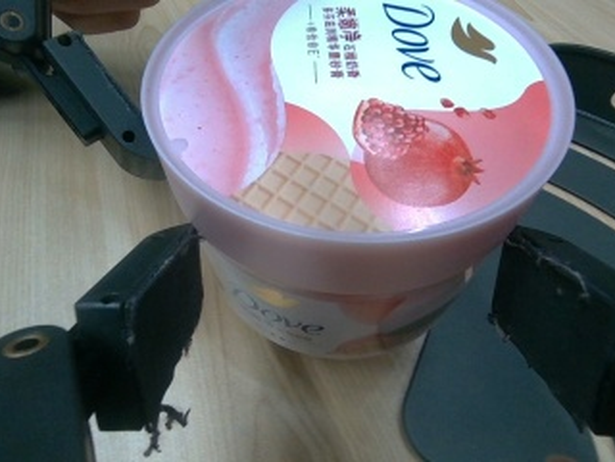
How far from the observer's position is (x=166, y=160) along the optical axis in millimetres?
70

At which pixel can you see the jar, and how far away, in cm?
[352, 135], 7.4 cm

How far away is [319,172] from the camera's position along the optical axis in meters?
0.07

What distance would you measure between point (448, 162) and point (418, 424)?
111 millimetres

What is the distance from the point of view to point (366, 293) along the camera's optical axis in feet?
0.24

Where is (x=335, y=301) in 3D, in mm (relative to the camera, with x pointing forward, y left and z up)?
(77, -5, -13)

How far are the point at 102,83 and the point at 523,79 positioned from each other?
0.09 metres

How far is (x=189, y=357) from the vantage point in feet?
0.53

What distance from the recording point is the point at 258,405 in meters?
0.15

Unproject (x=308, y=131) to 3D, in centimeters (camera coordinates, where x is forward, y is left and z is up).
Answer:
(7.4, 0.0, 1.8)

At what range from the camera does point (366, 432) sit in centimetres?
14.7

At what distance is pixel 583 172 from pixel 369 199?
0.682 ft

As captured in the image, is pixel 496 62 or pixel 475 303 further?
pixel 475 303

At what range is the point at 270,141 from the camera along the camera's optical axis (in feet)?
0.24

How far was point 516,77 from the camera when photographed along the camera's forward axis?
8.0 centimetres

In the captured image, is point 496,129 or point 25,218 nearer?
point 496,129

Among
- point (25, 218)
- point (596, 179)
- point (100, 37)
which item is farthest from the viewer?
point (100, 37)

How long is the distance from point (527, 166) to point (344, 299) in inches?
1.51
